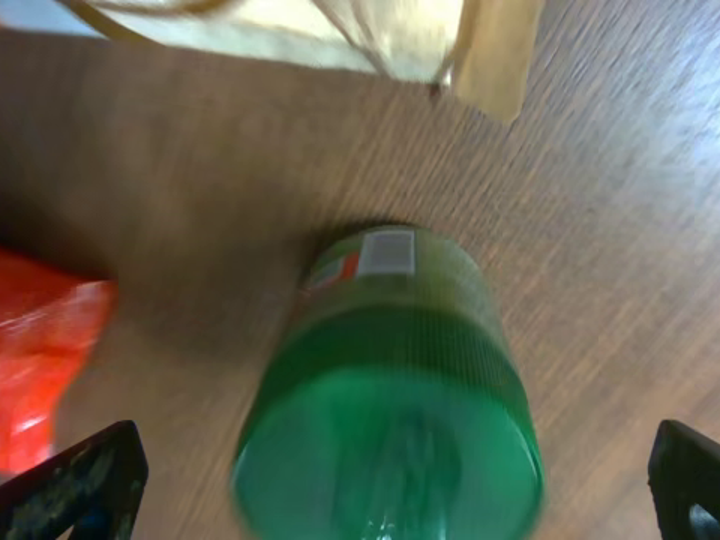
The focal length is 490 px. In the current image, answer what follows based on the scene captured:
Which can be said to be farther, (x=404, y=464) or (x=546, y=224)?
(x=546, y=224)

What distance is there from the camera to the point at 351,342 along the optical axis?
98mm

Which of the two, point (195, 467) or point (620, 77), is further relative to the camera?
point (195, 467)

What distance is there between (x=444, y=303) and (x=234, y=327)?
0.328 feet

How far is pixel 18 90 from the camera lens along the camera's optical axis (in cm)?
15.6

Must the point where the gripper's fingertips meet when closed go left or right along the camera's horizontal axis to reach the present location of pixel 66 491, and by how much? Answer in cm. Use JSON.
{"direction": "left", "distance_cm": 5.1}

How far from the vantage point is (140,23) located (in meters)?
0.141

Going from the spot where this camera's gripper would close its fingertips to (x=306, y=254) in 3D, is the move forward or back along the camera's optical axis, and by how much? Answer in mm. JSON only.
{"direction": "forward", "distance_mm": 76}

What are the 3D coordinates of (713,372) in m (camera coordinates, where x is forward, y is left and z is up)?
(0.176, -0.136, -0.040)

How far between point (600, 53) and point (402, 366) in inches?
4.40

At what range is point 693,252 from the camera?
0.157 m

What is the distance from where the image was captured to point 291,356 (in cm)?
10.4

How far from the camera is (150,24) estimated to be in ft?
0.464

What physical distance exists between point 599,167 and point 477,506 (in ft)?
0.358

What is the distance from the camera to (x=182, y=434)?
0.209 metres

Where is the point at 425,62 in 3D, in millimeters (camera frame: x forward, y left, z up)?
(136, -19, 59)

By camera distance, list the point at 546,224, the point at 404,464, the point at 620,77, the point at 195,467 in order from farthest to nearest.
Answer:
the point at 195,467
the point at 546,224
the point at 620,77
the point at 404,464

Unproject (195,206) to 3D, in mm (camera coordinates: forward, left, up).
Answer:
(167, 54, 21)

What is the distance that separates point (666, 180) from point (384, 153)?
91mm

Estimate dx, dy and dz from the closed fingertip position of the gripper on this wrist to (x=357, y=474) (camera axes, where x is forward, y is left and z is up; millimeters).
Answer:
(2, 8, -6)

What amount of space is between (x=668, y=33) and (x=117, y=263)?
0.191 m

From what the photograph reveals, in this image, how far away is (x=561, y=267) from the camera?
0.536 feet

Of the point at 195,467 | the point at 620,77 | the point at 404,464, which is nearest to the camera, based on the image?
the point at 404,464

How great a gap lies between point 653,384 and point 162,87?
0.202 meters

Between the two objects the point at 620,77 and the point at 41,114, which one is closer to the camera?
the point at 620,77

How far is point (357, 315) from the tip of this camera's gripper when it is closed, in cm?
2.9

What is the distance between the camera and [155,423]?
20.8cm
